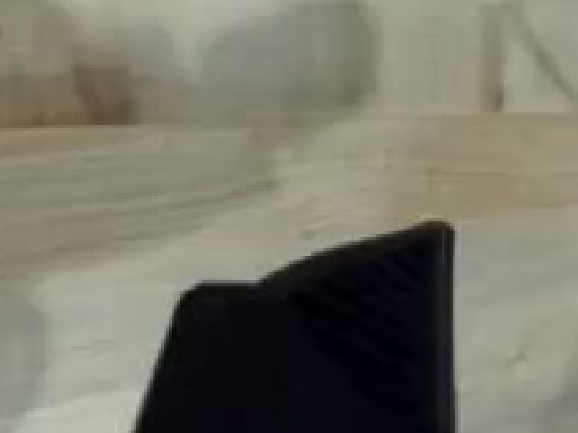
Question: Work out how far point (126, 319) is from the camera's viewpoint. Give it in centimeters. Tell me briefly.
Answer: Looking through the camera, point (126, 319) is about 34.8 cm away.

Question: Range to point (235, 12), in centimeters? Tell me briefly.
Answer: In camera coordinates, point (235, 12) has a depth of 33.7 cm.

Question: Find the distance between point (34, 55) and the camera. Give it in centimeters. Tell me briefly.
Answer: In camera coordinates, point (34, 55) has a depth of 30.6 cm.

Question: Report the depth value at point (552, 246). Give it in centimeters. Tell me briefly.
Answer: Along the camera's viewing axis, point (552, 246) is 45.8 cm out.

